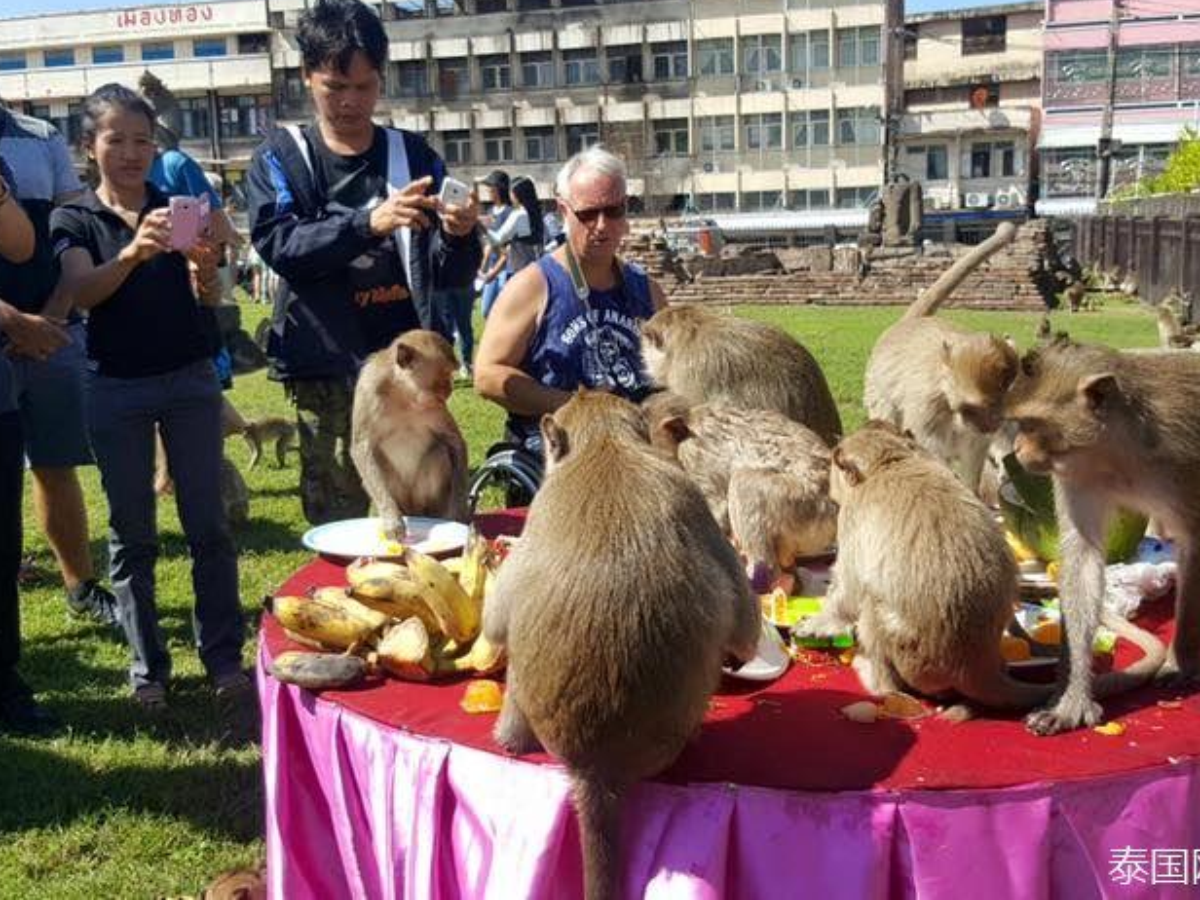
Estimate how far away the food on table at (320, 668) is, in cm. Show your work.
Endpoints: (268, 669), (370, 674)
Physical size ≈ 22.1 cm
Apparent size = √((370 - 268)² + (674 - 669)²) = 102 px
Focal length ≈ 1170 px
Distance from the camera = focal length · physical size / apparent size = 1170 · 22.1 / 102 = 253.5 cm
